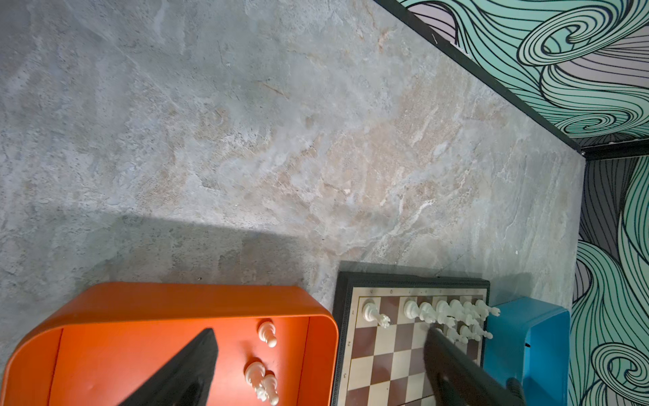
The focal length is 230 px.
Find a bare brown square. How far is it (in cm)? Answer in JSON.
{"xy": [382, 365], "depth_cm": 26.5}
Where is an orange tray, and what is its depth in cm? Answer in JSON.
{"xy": [89, 356], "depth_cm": 15.7}
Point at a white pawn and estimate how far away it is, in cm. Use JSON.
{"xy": [370, 310], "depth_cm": 24.4}
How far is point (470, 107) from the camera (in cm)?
35.9
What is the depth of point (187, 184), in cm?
18.5
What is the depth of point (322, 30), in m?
0.24
